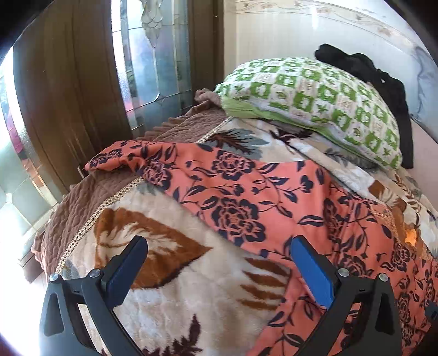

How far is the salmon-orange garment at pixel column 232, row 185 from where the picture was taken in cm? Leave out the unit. 24.8
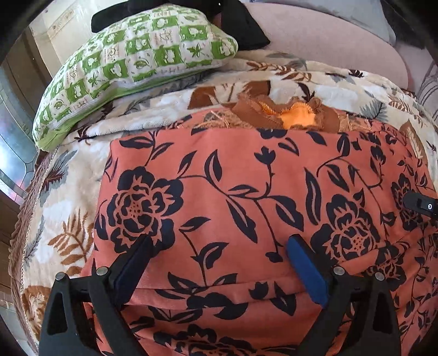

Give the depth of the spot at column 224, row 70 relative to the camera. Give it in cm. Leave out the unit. 29.4
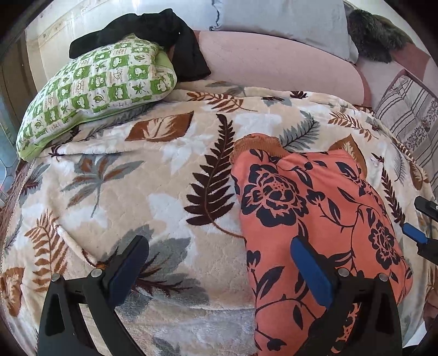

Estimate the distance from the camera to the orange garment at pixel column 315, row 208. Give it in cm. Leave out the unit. 14.6
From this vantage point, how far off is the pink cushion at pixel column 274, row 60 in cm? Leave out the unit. 36.1
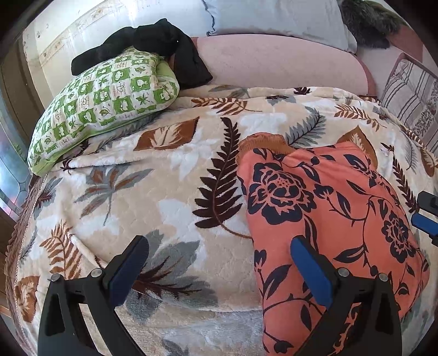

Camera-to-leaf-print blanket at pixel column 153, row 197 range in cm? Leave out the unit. 22.6
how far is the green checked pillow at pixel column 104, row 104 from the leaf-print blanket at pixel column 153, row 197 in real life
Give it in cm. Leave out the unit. 25.6
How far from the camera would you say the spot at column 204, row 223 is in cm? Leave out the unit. 19.7
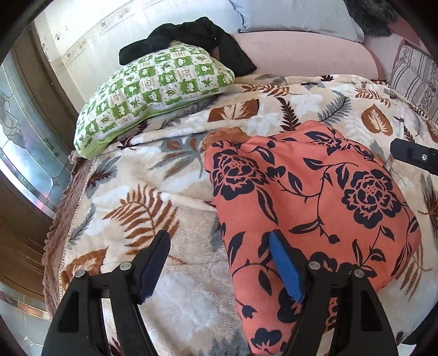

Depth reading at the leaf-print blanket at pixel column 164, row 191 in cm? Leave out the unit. 26.9
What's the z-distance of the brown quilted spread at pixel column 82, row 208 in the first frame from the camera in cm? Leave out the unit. 20.2
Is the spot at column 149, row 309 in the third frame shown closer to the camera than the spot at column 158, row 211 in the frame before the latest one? yes
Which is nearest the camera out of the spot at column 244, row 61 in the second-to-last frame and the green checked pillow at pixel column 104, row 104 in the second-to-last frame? green checked pillow at pixel column 104, row 104 in the second-to-last frame
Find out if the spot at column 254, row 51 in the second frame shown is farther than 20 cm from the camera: yes
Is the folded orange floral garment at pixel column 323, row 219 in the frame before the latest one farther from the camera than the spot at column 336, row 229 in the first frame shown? no
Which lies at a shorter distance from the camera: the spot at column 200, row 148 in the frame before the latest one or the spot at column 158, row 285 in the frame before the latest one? spot at column 158, row 285 in the frame before the latest one
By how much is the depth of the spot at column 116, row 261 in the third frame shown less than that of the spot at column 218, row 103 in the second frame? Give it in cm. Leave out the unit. 14.8
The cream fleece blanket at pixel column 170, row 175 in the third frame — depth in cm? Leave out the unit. 23.4
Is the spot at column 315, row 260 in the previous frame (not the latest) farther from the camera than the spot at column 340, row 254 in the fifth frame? no
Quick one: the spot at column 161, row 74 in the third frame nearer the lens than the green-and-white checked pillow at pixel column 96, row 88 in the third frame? no
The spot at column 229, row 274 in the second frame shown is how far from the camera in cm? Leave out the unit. 9.8
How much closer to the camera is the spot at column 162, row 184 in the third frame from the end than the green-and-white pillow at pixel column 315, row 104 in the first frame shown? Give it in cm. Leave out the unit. 5.2
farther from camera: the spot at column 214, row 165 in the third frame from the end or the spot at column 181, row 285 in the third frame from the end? spot at column 214, row 165 in the third frame from the end
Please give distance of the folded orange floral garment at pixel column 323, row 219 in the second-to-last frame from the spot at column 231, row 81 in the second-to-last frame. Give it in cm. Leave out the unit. 42.1
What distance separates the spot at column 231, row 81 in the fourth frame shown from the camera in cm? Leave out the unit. 39.3
